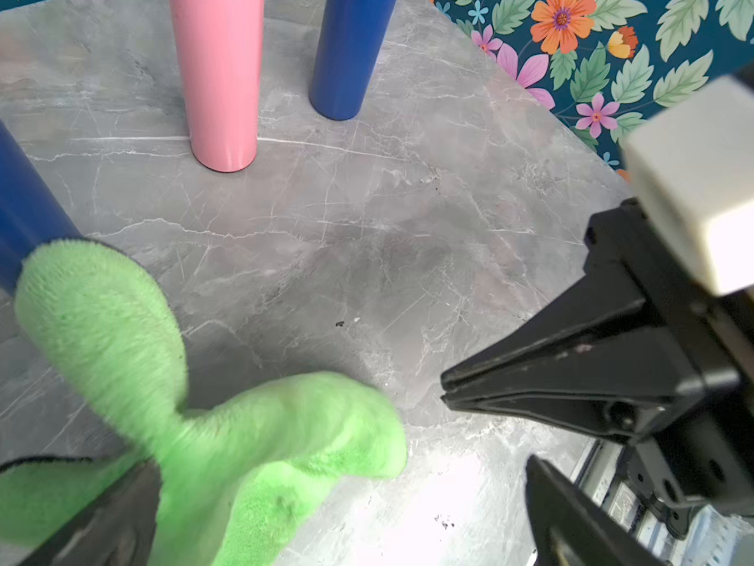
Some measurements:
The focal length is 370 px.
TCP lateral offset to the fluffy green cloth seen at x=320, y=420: 0.6 inches left
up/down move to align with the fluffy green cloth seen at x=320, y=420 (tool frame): 2.9 inches down
